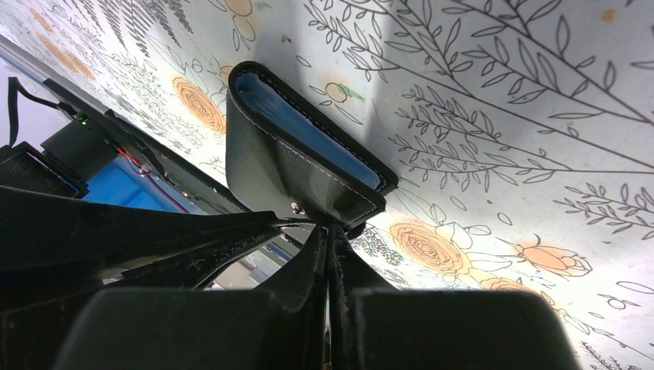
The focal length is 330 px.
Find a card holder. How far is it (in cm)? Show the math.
Pixel: (303, 173)
Edges: (227, 113), (363, 223)
Size in the image = sqrt((363 - 227)**2 + (223 - 113)**2) = 175 px
True size ~ 7.0 cm
Depth = focal length * true size / size in the image = 330 * 7.0 / 175 = 13.2 cm
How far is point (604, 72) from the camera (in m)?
0.06
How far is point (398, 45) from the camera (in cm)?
8.4
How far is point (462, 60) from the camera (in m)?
0.08
